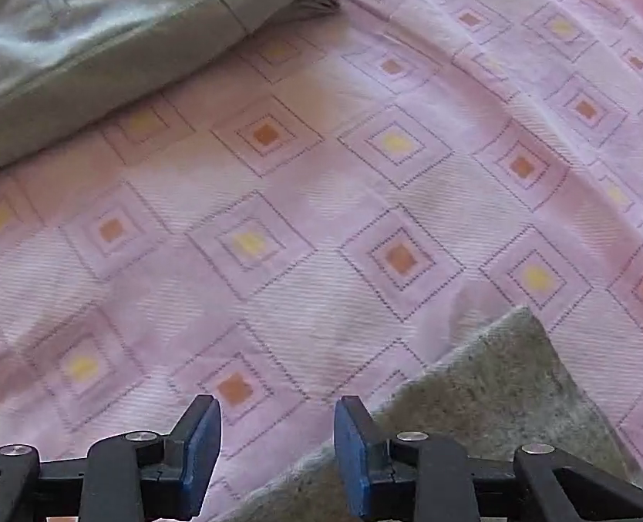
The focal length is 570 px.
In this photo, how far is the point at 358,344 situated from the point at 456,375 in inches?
1.53

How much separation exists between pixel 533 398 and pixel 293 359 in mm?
92

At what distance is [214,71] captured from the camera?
27.9 centimetres

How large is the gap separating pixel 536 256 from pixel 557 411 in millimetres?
70

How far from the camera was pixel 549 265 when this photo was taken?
9.33 inches

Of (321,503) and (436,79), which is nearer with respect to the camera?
(321,503)

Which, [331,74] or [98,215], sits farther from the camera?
[331,74]

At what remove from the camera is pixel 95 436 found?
19.3 cm

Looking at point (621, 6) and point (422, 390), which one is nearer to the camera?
point (422, 390)

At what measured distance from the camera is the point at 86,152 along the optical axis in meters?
0.25

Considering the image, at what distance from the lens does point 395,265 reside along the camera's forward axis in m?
0.23

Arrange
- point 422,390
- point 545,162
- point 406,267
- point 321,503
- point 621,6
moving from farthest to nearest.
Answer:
1. point 621,6
2. point 545,162
3. point 406,267
4. point 422,390
5. point 321,503

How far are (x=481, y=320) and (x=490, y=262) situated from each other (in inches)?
1.07

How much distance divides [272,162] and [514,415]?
14.7 centimetres

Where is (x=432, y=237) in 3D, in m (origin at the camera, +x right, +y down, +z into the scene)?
(0.046, -0.010, 0.239)

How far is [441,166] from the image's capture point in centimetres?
25.8

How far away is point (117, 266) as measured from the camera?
0.22 m

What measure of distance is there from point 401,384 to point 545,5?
273mm

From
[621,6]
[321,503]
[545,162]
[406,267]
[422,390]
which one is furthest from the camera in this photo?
[621,6]

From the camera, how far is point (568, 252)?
0.24 m

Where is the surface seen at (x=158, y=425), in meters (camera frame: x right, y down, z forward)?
(-0.058, 0.059, 0.196)

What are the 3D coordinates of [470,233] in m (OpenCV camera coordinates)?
(0.064, -0.012, 0.241)

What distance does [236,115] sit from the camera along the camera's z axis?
0.871 feet
